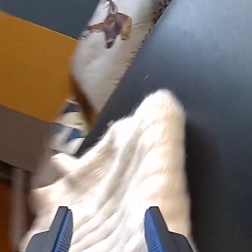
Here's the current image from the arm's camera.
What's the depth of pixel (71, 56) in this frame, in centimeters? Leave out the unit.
79.7
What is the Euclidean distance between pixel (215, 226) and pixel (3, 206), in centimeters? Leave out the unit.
169.4
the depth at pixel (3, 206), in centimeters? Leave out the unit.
147.1
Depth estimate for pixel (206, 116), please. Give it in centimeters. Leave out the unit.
14.9
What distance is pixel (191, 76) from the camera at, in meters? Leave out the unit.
0.170
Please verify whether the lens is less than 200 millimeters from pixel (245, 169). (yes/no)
Yes.
